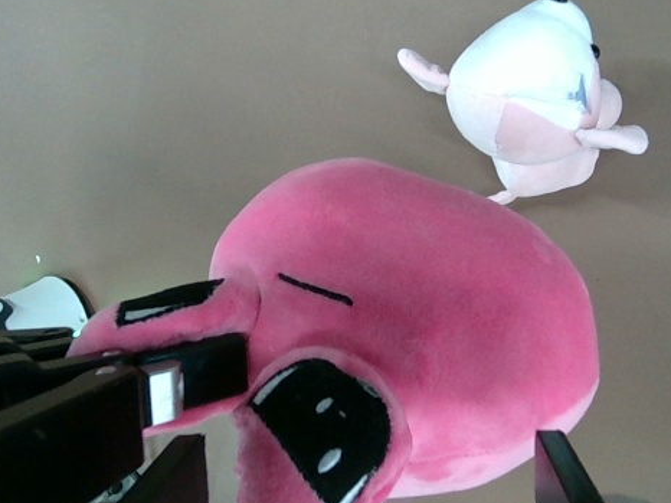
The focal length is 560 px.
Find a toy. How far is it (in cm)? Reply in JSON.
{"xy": [434, 322], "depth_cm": 18.9}
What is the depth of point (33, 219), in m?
0.90
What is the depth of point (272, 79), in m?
0.63
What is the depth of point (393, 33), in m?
0.55
